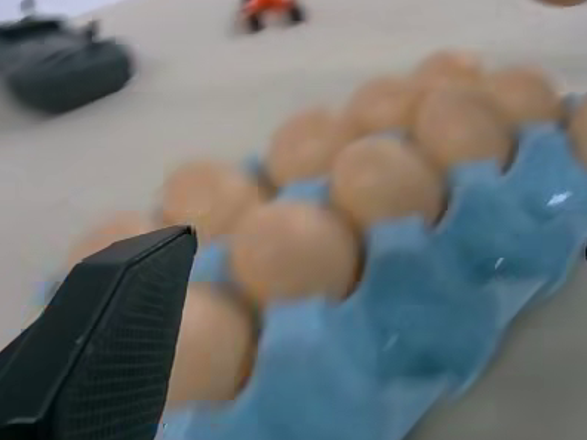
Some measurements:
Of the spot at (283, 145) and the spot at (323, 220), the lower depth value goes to the spot at (323, 220).
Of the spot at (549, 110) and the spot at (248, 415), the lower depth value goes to the spot at (248, 415).
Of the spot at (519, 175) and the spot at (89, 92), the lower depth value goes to the spot at (519, 175).
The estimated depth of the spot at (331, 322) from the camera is 17.3cm.
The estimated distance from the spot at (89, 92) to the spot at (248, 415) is 36.1cm.
